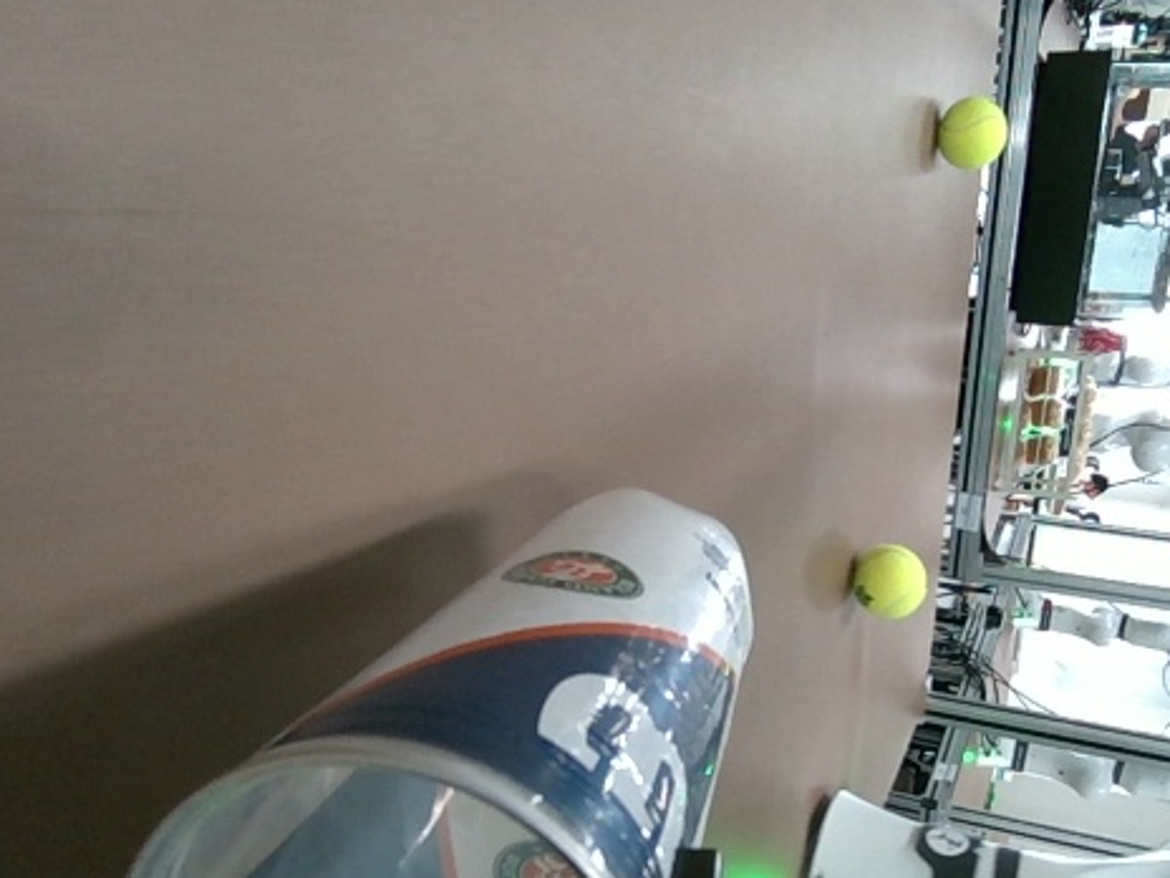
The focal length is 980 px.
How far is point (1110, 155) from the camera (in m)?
1.637
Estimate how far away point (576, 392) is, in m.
0.366
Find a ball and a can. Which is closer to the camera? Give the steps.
Ball: pixel (977, 124), depth ≈ 88.2 cm
Can: pixel (510, 775), depth ≈ 12.5 cm
Depths: 12.5 < 88.2
Closer: can
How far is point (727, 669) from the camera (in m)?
0.212
